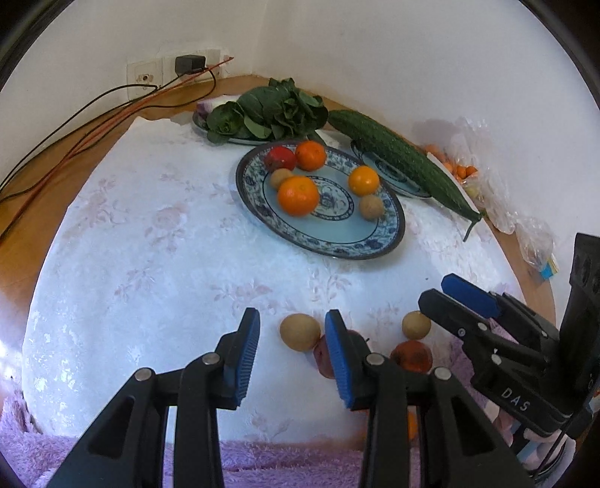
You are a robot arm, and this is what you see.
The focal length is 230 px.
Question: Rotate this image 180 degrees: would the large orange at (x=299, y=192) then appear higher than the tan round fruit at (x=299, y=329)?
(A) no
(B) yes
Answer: A

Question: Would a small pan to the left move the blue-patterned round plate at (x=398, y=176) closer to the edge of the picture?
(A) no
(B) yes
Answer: B

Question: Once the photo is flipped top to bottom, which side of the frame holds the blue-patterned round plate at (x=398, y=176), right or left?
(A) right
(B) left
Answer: A

